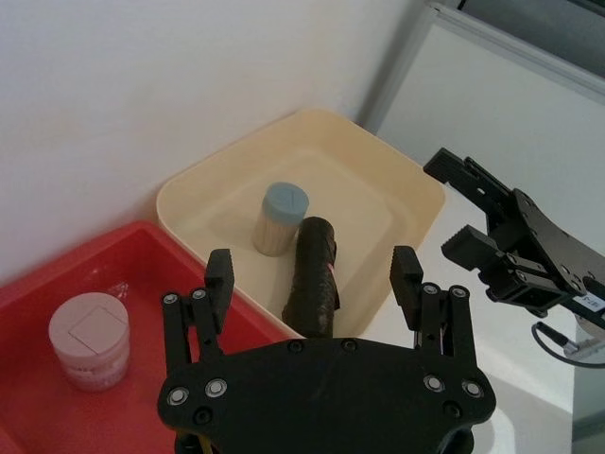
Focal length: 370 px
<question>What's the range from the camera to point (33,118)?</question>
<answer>That's 23.3 cm.</answer>
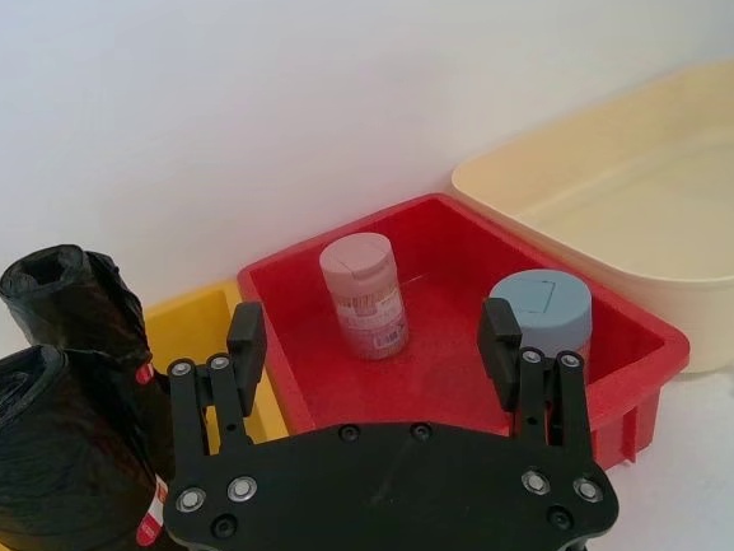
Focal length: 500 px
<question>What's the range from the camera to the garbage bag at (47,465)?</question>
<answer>That's 15.2 cm.</answer>
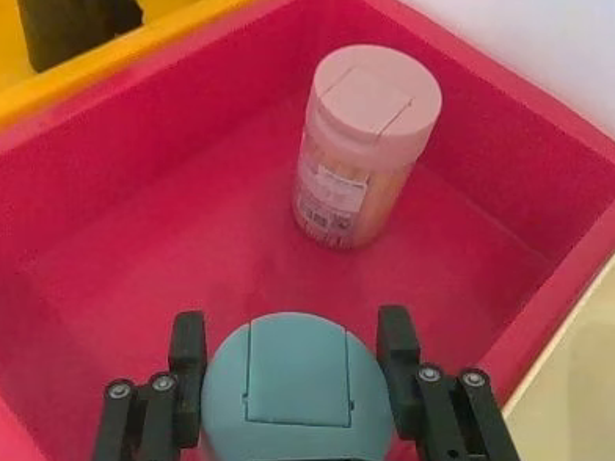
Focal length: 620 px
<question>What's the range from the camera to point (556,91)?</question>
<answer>That's 28.4 cm.</answer>
